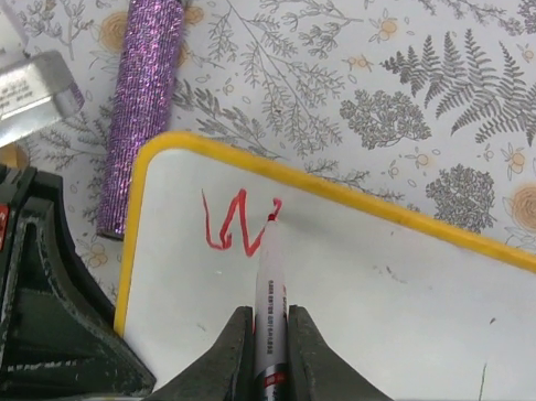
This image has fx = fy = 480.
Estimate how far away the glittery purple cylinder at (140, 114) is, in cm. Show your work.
Real size ≈ 3.8 cm
Edge pixels: (113, 110), (168, 119)
Apparent size = √((168 - 113)² + (119 - 110)²) = 56 px
Distance from the camera = focal length · real size / apparent size = 480 · 3.8 / 56 = 32.6 cm
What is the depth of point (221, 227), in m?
0.202
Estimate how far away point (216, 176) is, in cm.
19.2
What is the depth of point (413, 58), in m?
0.398
